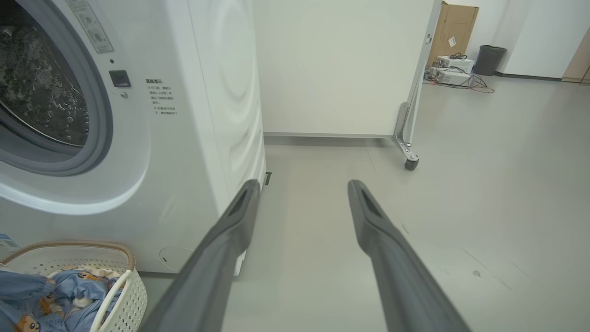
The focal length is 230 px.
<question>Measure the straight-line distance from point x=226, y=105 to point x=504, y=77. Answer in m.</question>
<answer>3.740 metres</answer>
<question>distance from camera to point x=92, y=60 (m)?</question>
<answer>0.267 metres</answer>
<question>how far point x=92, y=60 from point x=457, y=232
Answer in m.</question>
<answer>0.865 metres</answer>
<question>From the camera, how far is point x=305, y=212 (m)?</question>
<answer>0.723 metres</answer>
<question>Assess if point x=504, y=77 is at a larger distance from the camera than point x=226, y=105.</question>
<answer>Yes</answer>
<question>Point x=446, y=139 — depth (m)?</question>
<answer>1.154 metres</answer>
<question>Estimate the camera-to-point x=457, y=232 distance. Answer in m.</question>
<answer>0.641 metres</answer>
